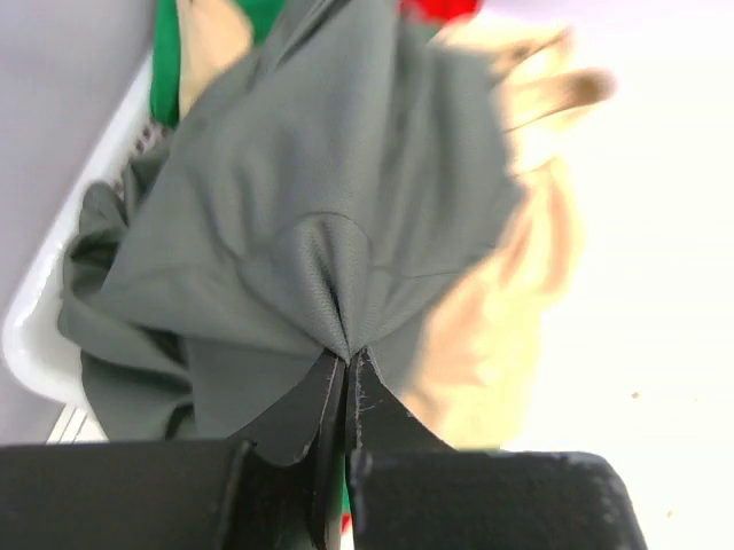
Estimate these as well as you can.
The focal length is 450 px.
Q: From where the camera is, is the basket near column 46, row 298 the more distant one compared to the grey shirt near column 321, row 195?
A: yes
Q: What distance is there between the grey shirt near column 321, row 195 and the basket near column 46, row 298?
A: 19.8 centimetres
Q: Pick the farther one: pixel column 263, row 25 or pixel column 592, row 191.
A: pixel column 592, row 191
